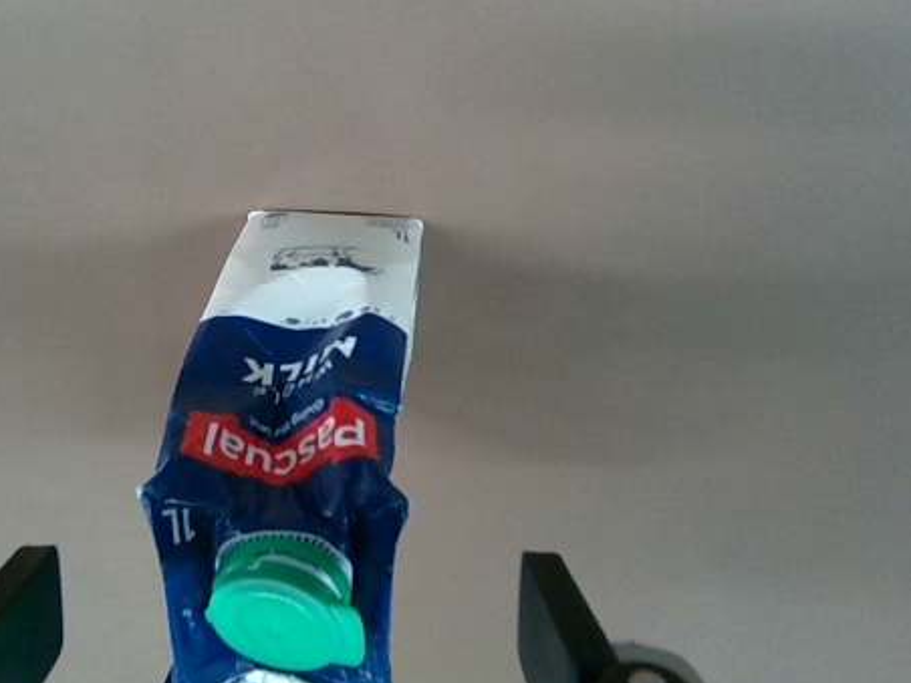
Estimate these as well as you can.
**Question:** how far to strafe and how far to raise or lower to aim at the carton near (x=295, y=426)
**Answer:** 2 millimeters left and 21 millimeters up

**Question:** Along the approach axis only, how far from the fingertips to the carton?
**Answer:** 34 millimeters

